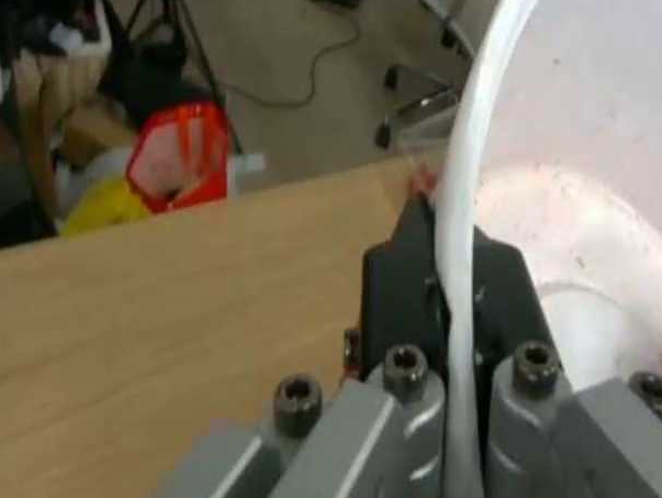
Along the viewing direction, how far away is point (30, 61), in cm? approx. 148.5cm
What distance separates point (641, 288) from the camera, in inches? approx. 8.1in
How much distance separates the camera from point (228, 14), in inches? approx. 100.6in
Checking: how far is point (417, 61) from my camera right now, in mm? approx. 2608mm
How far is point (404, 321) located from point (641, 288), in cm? approx. 15.0cm
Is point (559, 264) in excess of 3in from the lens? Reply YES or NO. YES
